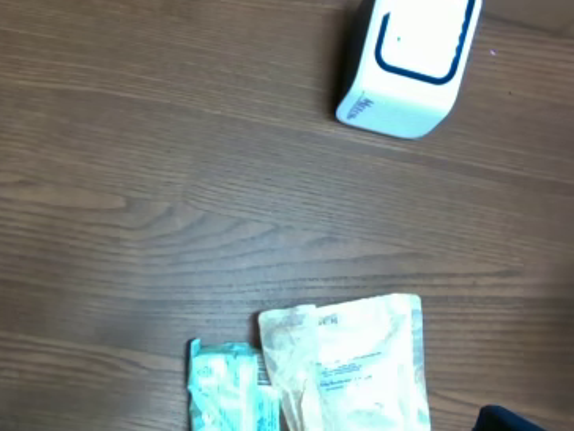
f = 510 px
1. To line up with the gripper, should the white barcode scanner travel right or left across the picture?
left
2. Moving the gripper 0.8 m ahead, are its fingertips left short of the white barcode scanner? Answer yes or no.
no
